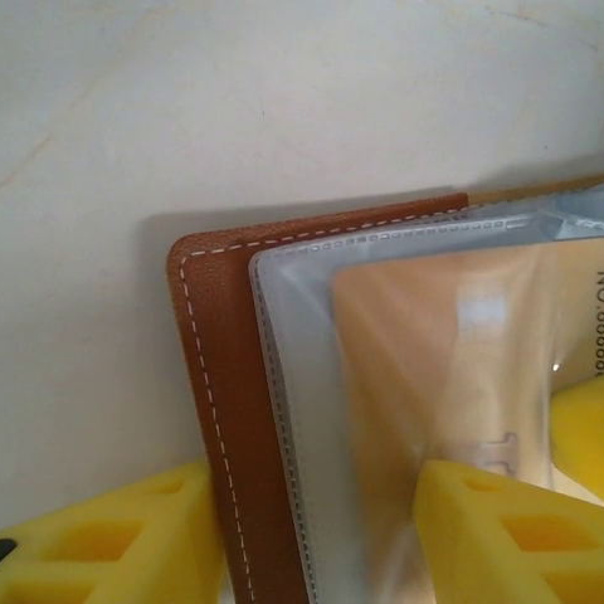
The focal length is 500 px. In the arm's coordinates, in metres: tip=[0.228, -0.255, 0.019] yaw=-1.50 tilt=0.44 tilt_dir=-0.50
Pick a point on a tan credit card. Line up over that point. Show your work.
Tan credit card: pixel (467, 340)
Spot straight below the gripper: (324, 485)
Gap right in the image ≈ 0.025 m
Gap up in the image ≈ 0.027 m
Image right, in the arm's axes = (cos(yaw), sin(yaw)) = (cos(-1.50), sin(-1.50)) = (0.071, -0.997)
Image up, in the arm's axes = (-sin(yaw), cos(yaw)) = (0.997, 0.071)
Move = gap right × image right + gap up × image up = 0.025 × (0.071, -0.997) + 0.027 × (0.997, 0.071) = (0.029, -0.023) m
Goal = tip + move = (0.228, -0.255) + (0.029, -0.023) = (0.257, -0.278) m
Length of the move = √(0.029² + (-0.023)²) = 0.037 m
Lined up to begin with (within 0.02 m)? 0.037 ≥ 0.02, so no
